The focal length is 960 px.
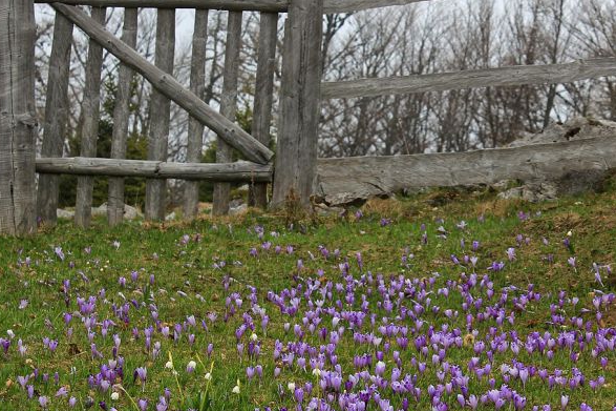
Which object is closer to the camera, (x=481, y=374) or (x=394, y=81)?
(x=481, y=374)

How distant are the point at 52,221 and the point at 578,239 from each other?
5286 mm

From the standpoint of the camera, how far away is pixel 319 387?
185 inches

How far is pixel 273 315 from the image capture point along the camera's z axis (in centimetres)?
637

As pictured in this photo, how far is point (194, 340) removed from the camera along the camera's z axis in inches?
219

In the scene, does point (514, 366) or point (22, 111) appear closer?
point (514, 366)

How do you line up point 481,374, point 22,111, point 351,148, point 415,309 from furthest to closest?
point 351,148, point 22,111, point 415,309, point 481,374

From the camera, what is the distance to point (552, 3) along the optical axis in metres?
27.8

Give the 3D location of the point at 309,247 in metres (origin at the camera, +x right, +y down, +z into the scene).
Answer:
(0.01, 0.37, 8.42)

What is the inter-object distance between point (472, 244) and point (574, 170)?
274cm

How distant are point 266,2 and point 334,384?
6126mm

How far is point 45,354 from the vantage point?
5.32 m

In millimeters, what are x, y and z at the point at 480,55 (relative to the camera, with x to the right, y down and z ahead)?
(5278, -4608, 29220)

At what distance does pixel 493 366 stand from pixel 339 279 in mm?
2247

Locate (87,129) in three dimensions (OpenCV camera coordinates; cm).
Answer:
(-225, -77, 1005)

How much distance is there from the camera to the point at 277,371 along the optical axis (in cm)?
503

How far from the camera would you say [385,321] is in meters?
6.07

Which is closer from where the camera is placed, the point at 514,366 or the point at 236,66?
the point at 514,366

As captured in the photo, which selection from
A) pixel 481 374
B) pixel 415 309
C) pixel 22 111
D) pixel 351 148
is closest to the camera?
pixel 481 374

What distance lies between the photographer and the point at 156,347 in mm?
5207

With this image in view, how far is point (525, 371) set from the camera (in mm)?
4891

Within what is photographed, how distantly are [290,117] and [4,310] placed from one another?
4382 millimetres

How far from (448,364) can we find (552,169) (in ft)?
18.0
